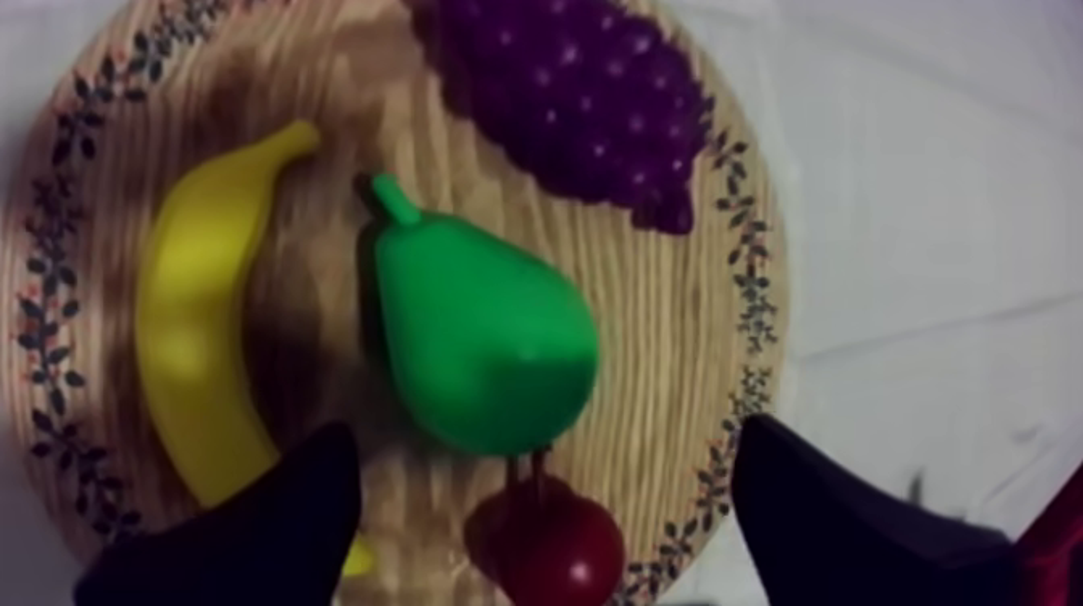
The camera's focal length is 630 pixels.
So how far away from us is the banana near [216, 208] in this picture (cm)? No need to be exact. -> 17 cm
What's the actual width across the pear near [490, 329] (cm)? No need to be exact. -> 7 cm
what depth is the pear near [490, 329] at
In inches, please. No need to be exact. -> 7 in
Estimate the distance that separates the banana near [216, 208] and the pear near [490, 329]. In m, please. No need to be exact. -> 0.09 m
